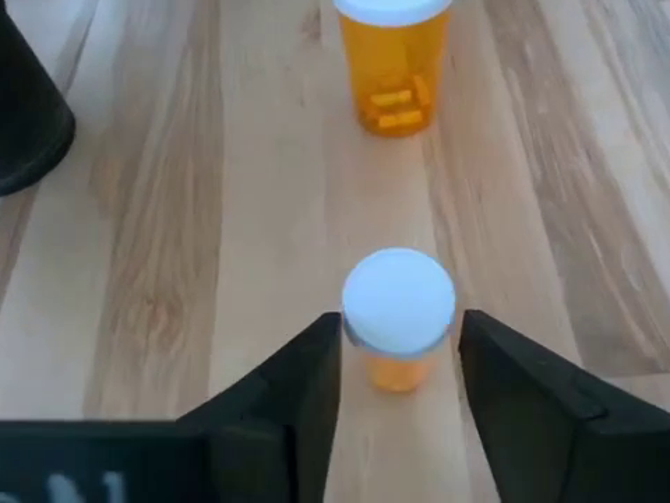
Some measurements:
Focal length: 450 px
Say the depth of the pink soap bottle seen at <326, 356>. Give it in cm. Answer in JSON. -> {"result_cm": null}
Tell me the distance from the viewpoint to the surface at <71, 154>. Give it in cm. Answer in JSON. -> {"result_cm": 22.6}
